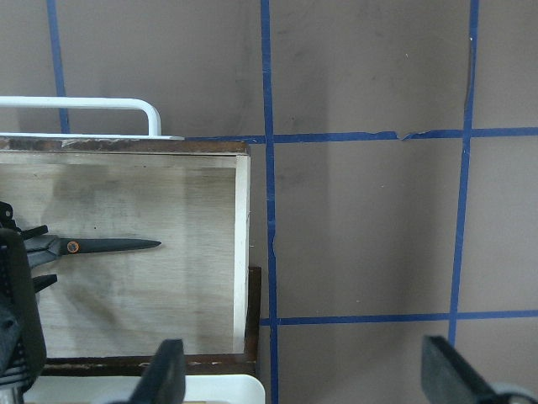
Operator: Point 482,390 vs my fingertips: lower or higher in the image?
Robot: Lower.
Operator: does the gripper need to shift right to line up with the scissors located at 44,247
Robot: No.
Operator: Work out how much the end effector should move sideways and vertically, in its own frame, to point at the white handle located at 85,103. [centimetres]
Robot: Left by 16.3cm and up by 12.4cm.
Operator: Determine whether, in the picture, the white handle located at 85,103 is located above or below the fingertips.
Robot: Above.
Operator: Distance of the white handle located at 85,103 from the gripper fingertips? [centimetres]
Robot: Roughly 26.4cm.
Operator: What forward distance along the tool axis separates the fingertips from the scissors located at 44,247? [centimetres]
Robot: Roughly 18.9cm.
